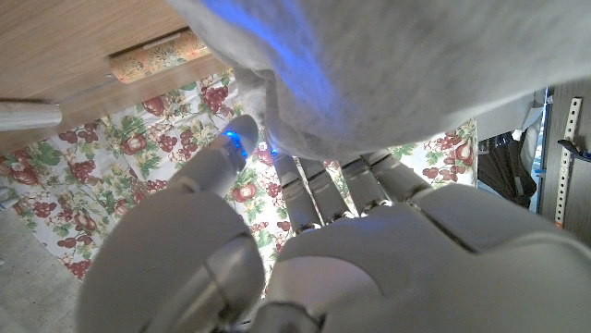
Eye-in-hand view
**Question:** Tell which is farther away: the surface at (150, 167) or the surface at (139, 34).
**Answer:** The surface at (150, 167).

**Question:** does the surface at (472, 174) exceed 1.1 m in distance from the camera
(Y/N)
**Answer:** N.

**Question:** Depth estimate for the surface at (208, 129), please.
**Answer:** Approximately 0.708 m.

